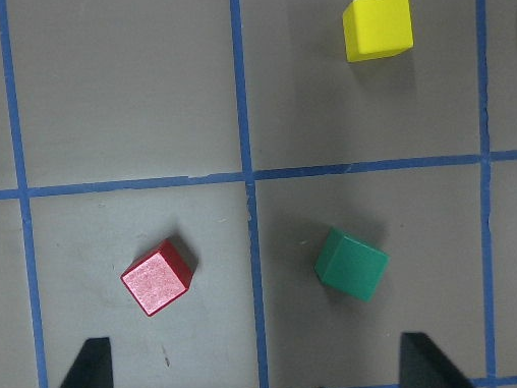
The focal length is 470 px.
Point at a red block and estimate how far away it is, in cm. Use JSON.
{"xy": [157, 278], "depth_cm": 45.0}
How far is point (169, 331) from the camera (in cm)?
50.8
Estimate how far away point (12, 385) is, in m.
0.52
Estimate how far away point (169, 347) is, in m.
0.51
